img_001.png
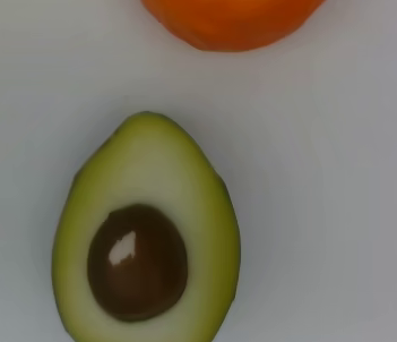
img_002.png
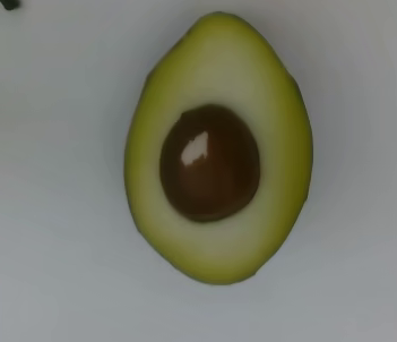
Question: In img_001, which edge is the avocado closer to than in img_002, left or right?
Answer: left

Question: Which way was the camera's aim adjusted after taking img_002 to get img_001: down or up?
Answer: up

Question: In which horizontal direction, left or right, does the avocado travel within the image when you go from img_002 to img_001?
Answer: left

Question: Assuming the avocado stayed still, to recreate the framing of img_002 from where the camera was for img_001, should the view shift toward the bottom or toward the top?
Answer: toward the bottom

